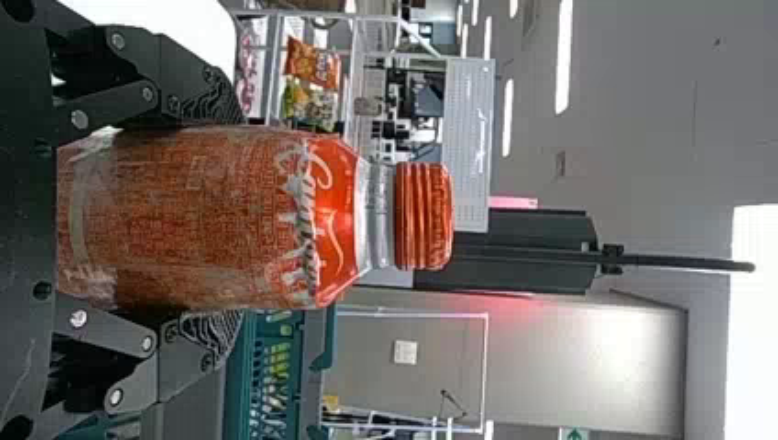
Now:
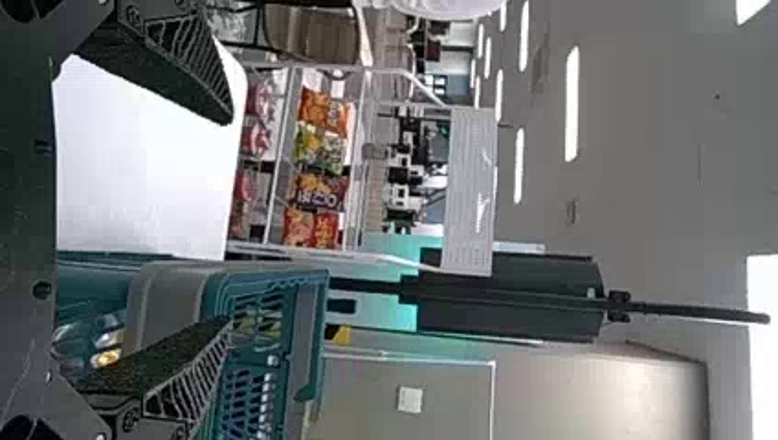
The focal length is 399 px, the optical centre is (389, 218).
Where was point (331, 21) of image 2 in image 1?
out of view
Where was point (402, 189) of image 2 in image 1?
[389, 144]
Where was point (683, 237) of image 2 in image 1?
[672, 189]
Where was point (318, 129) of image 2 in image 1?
[306, 83]
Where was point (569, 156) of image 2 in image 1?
[560, 107]
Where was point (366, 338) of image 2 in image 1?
[362, 295]
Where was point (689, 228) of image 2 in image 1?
[678, 179]
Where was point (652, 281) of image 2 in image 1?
[639, 232]
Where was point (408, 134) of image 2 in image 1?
[394, 87]
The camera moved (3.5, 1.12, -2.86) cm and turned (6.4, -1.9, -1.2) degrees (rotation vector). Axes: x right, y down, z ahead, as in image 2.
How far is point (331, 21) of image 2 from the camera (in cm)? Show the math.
Match in image 1: out of view, so can't triangulate
Depth ≈ 223.0 cm
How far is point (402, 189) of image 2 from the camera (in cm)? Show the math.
Match in image 1: (389, 144)
Lens distortion: small
With the camera's turn undone = (389, 144) rotated by (-6.4, 1.9, 1.2) degrees = (403, 189)
Parallax in x = 403 − 402 = 1 px, too small to triangulate
Depth ≈ 820.5 cm
